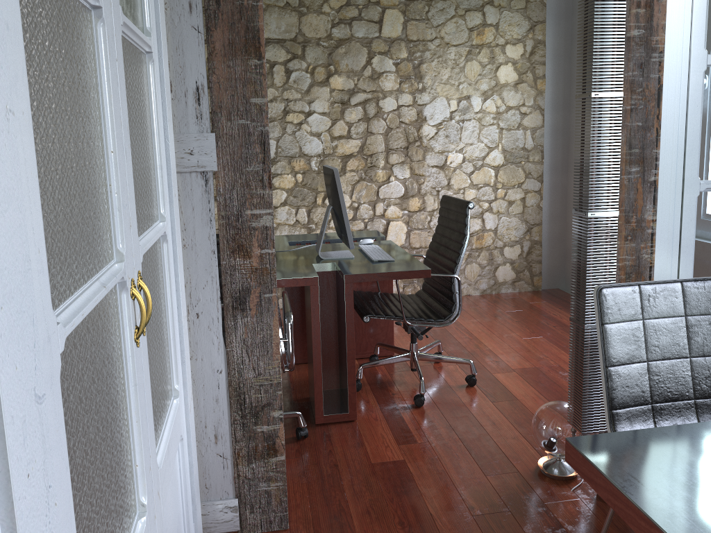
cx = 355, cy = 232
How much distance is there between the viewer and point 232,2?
1890 mm

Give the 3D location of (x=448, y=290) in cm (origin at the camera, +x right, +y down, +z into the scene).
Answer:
(49, 31, 324)

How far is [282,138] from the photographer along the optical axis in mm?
4806

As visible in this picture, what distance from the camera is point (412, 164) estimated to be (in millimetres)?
5007

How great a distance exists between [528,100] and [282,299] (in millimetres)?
3274

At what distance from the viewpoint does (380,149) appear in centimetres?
495

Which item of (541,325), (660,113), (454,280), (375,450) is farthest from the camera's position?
(541,325)

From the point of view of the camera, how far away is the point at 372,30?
4801 mm

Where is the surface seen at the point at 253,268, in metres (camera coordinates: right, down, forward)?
(-0.34, 0.12, 2.02)

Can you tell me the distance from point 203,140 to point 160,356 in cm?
78

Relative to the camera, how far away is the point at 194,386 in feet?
6.74

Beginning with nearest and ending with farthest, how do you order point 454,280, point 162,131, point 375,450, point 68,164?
point 68,164
point 162,131
point 375,450
point 454,280

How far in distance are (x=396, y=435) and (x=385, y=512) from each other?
592 mm

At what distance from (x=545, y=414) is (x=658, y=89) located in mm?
1284

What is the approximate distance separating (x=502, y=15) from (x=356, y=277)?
10.1 ft

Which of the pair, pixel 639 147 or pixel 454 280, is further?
pixel 454 280

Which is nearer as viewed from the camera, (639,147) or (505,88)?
(639,147)

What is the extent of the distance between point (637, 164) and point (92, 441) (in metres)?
1.90

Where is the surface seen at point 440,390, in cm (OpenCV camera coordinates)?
(46, 86, 333)

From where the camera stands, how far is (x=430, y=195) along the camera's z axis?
507 cm

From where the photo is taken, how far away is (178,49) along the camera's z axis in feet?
6.21

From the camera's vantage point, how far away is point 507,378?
346 cm

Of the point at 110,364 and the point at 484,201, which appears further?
the point at 484,201
